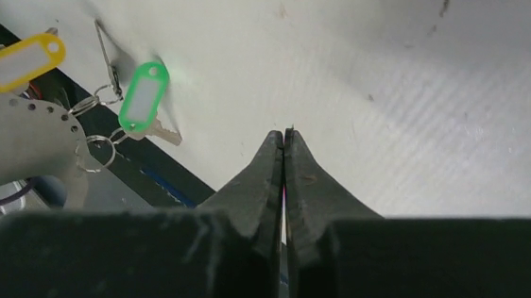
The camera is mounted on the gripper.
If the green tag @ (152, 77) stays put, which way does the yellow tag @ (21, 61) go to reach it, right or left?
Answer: right
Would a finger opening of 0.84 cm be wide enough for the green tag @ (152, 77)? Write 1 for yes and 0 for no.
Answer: 0
